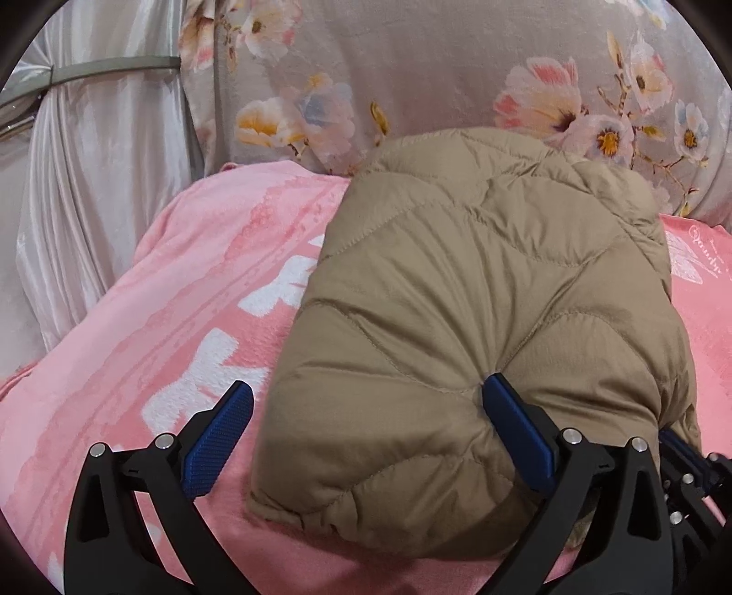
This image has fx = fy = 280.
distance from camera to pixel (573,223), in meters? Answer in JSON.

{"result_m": 0.123}

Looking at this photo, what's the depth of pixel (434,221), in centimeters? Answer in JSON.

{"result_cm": 13.9}

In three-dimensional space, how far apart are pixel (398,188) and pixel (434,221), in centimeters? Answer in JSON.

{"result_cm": 3.6}

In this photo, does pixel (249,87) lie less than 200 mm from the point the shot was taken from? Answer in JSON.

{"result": false}

